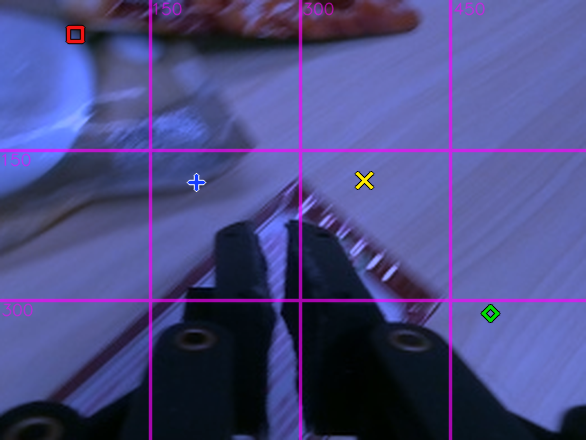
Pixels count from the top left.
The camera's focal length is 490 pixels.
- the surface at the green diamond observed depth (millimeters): 182
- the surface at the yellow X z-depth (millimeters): 198
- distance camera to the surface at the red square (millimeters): 174
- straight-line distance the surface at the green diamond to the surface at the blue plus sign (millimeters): 115
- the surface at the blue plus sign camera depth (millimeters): 178
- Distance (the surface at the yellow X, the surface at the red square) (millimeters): 124
